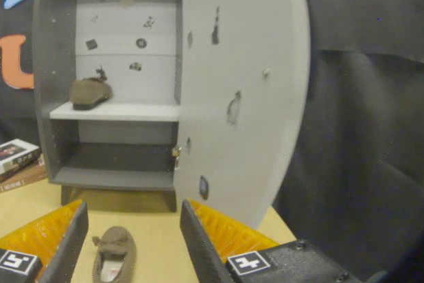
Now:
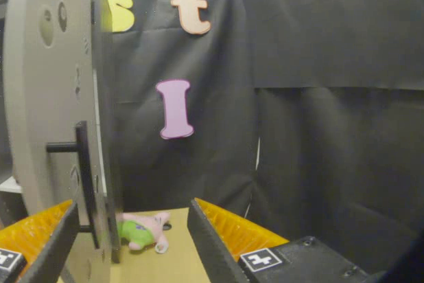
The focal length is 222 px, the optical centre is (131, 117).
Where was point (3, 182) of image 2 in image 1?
[57, 107]
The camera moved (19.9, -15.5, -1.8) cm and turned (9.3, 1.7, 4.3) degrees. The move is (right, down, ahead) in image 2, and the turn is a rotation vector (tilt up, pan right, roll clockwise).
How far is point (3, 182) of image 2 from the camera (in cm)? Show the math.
Match in image 1: (57, 107)
Lens distortion: too large to triangulate
Depth ≈ 62.2 cm
